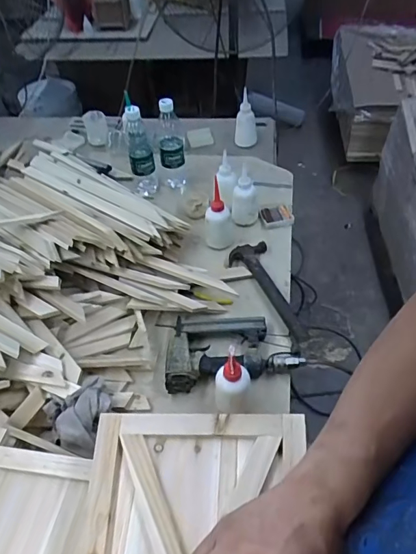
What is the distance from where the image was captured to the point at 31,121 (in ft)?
4.938

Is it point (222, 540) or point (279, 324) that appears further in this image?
point (279, 324)

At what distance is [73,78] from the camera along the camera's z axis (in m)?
2.524

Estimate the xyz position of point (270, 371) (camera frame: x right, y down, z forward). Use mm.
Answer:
(111, 167, 779)

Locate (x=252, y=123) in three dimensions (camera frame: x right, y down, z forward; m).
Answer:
(0.129, -0.448, 1.275)

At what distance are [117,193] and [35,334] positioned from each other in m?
0.398

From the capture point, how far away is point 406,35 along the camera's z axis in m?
2.400

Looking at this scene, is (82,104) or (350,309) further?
(82,104)

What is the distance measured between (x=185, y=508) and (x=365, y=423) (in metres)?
0.244

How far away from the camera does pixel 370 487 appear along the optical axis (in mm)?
360

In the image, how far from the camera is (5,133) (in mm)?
1432

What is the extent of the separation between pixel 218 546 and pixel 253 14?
1790 mm

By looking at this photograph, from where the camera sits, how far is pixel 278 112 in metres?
2.704

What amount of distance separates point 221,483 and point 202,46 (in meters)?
1.732

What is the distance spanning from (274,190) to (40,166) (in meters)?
0.587

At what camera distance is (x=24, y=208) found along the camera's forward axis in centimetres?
96.8

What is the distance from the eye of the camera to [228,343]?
822mm

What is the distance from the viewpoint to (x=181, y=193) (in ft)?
3.855

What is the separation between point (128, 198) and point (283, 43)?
4.371 feet

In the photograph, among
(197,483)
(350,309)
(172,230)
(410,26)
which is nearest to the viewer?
(197,483)

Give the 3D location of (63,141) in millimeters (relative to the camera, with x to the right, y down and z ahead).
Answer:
(-457, -429, 1389)

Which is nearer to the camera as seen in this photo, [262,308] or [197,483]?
[197,483]

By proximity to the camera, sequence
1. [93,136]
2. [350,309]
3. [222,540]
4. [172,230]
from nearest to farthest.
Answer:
1. [222,540]
2. [172,230]
3. [93,136]
4. [350,309]
